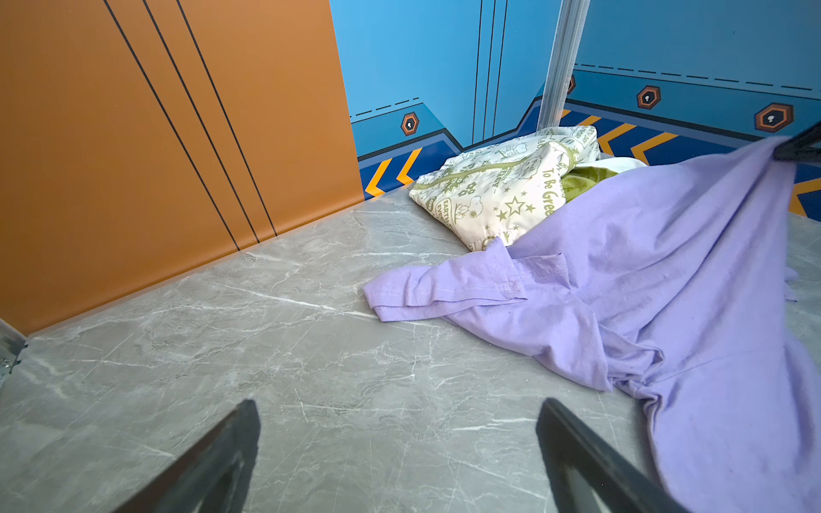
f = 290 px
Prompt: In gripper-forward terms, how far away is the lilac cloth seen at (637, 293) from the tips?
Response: About 218 mm, forward only.

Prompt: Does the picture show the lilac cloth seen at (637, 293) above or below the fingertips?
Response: The lilac cloth seen at (637, 293) appears above the fingertips in the picture.

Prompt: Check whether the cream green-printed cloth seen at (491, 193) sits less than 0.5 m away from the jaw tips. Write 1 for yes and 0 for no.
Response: 1

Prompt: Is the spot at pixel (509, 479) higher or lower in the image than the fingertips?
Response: The spot at pixel (509, 479) is lower in the image.

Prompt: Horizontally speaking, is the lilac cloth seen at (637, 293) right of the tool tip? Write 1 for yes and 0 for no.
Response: 1

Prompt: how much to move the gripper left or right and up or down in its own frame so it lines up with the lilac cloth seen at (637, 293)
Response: The gripper should go 280 mm right and 104 mm down.

